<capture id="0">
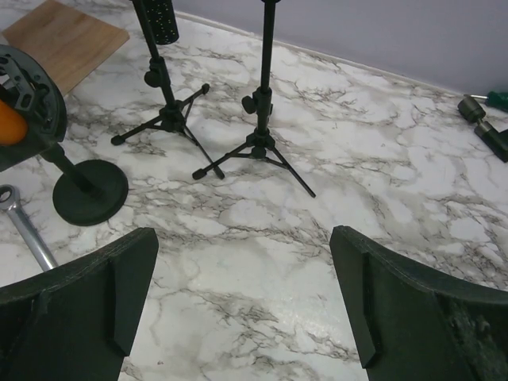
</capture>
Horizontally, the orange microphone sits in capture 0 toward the left.
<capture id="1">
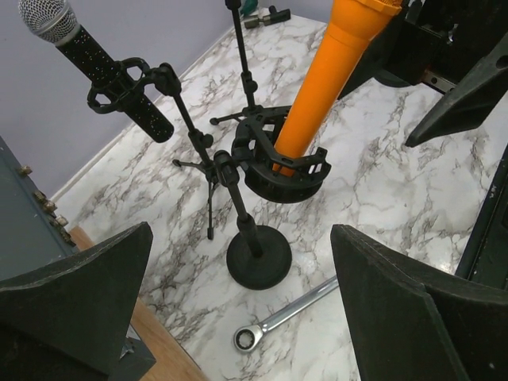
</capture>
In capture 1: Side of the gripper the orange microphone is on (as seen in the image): right
